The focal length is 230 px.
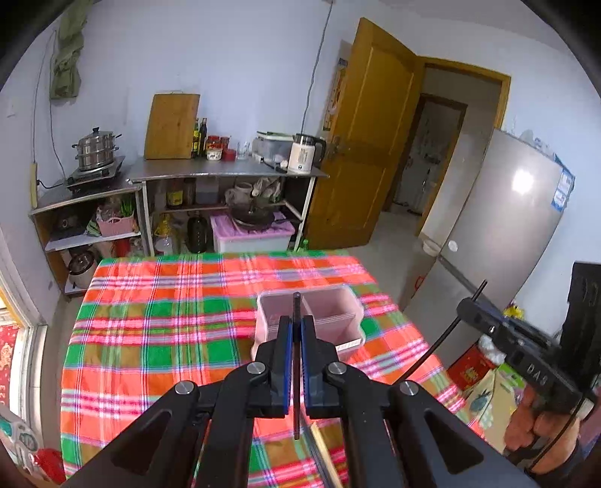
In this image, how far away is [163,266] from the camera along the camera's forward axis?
0.506 metres

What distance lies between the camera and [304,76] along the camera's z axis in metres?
1.304

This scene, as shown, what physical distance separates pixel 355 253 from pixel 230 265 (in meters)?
1.754

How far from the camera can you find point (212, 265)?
55.2cm

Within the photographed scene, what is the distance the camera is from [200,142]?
1270mm

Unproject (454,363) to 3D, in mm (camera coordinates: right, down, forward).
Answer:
(954, 613, 1071)

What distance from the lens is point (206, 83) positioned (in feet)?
3.511

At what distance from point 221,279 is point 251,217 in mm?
994

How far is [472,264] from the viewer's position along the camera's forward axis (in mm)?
918

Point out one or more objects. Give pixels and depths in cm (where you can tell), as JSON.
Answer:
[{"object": "pink divided utensil holder", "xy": [331, 319], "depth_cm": 32.9}, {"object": "thin black chopstick", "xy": [297, 300]}, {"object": "wooden door", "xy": [368, 150], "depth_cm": 158.6}, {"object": "fridge", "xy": [507, 233]}, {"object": "table stand metal shelves", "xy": [225, 173], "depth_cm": 111.9}]

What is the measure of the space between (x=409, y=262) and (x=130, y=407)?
2.526 m

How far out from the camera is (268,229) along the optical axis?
150.7 centimetres

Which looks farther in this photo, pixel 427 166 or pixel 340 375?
pixel 427 166

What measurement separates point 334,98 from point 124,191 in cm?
149.8

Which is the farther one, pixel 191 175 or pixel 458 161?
pixel 458 161

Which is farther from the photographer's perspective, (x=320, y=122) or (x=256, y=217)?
(x=320, y=122)

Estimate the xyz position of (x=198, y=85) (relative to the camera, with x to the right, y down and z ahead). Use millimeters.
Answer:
(-641, -1140, 1050)

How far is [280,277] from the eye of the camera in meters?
0.572
